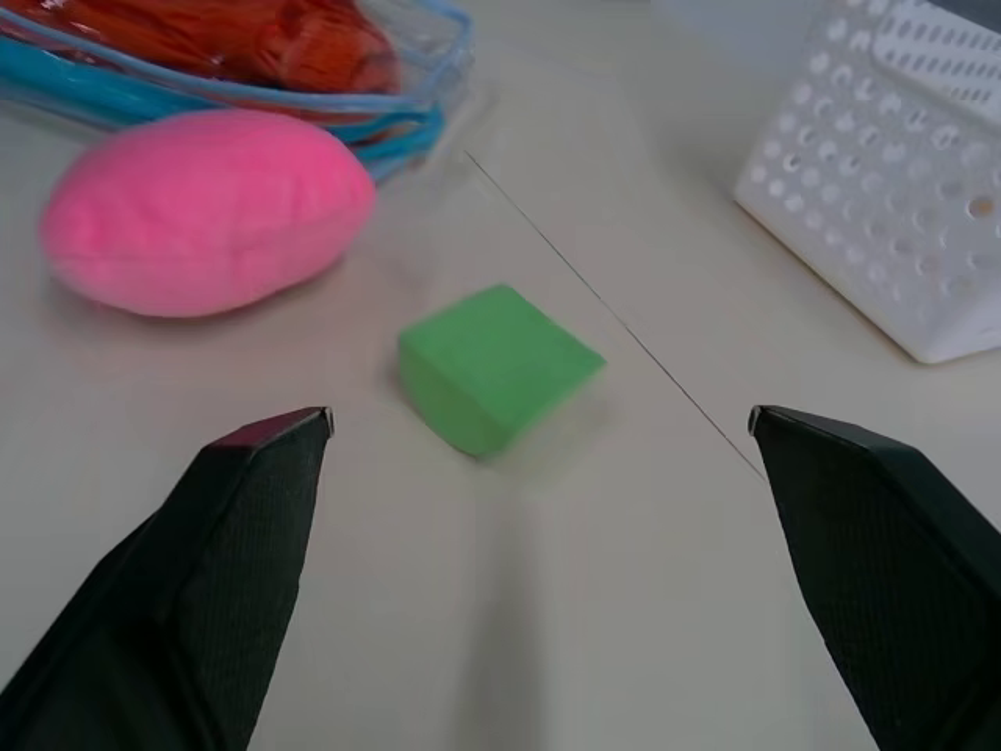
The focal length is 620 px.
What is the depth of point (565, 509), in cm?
19.7
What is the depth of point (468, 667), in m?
0.15
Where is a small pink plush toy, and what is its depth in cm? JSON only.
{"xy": [199, 212], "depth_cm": 17.3}
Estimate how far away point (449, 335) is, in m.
0.20
